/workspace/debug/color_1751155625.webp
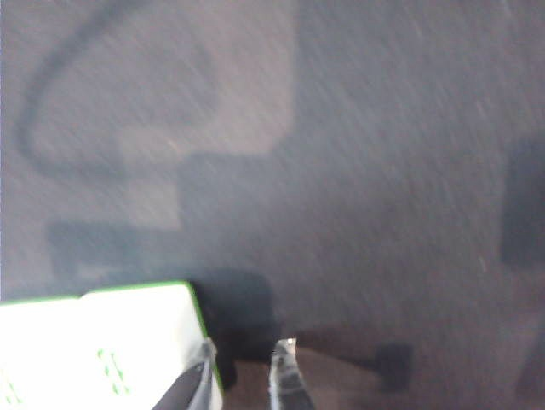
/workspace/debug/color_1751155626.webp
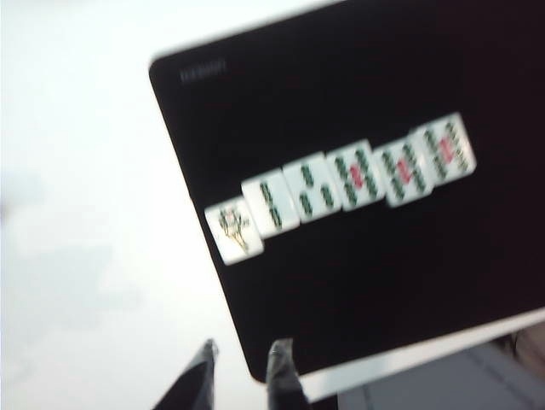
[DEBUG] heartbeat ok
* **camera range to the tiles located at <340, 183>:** 28.2 cm
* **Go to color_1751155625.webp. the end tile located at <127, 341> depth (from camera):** 11.0 cm
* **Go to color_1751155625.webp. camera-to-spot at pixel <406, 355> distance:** 11.1 cm
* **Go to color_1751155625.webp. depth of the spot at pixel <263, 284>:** 10.8 cm
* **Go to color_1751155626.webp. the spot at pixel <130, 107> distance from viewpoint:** 30.4 cm
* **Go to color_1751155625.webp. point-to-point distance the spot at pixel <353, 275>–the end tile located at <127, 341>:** 6.6 cm
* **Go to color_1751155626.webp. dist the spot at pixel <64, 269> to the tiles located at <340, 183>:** 23.5 cm
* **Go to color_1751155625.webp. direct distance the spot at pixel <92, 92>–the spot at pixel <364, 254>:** 7.8 cm
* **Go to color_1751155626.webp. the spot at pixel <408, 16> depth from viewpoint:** 29.1 cm
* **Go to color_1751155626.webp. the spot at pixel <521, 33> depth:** 29.0 cm
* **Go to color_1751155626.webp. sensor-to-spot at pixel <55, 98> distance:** 30.5 cm
